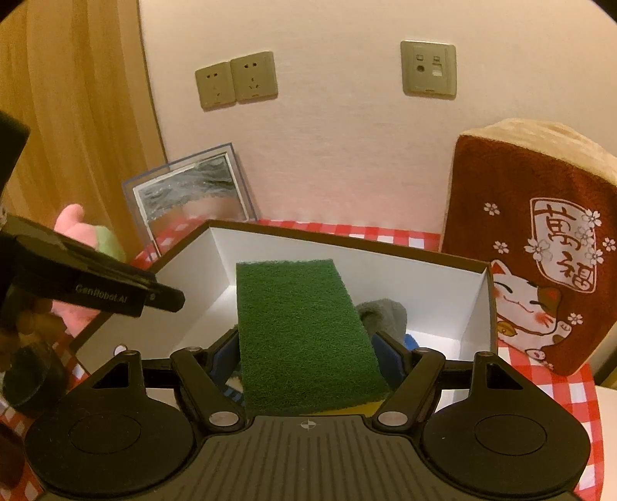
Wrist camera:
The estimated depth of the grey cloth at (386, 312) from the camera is 22.8cm.
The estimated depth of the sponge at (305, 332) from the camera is 13.4cm.
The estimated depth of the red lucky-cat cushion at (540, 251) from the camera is 20.6cm.
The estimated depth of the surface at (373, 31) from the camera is 31.9cm.
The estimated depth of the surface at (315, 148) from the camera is 47.3cm.
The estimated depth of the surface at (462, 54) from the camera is 29.2cm.
